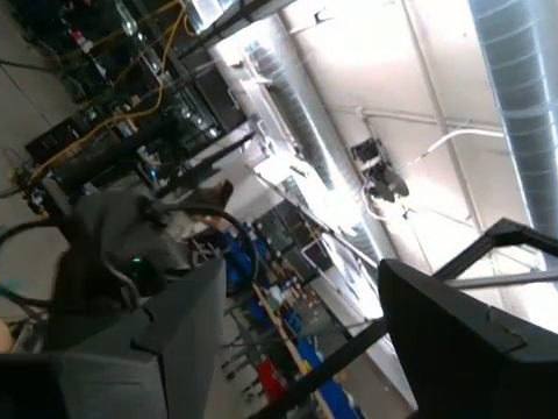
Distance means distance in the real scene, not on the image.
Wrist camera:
The straight-line distance between the spot at 119,150 and the spot at 47,184 is 0.22 meters.
The spot at 549,98 and the spot at 469,199 sit about 1.81 meters from each other.
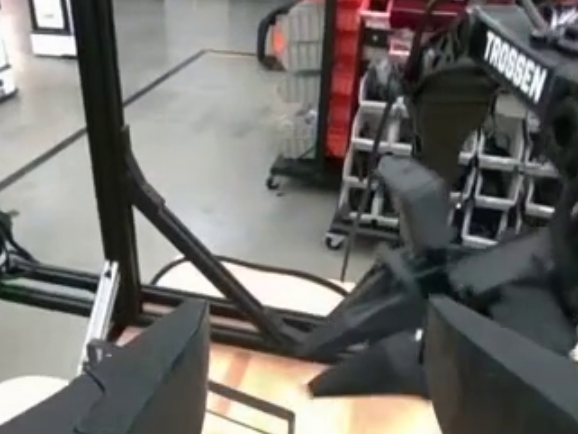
The straight-line distance between the spot at 285,188 and the spot at 469,217 is 0.94 meters.
The spot at 533,206 and the spot at 400,256 sit about 2.20 meters from each other.
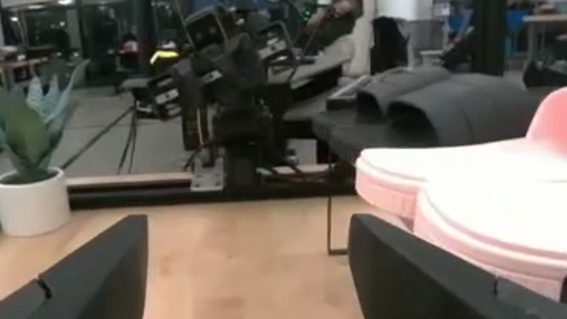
The straight-line distance between the spot at 515,166 and the spot at 78,16 is 5.36 meters.
The spot at 426,34 and the spot at 372,164 sit about 4.86 meters from each other.
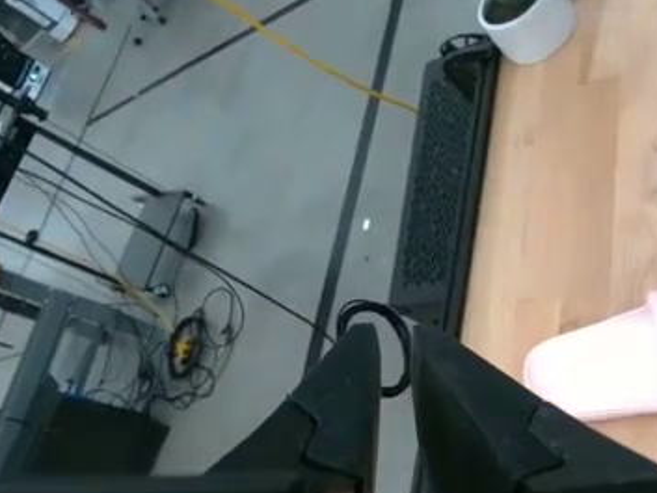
The straight-line distance between the spot at 281,146 and the spot at 162,26 is 2.61 meters.
The spot at 157,0 and the spot at 445,185 sit about 4.33 meters from each other.
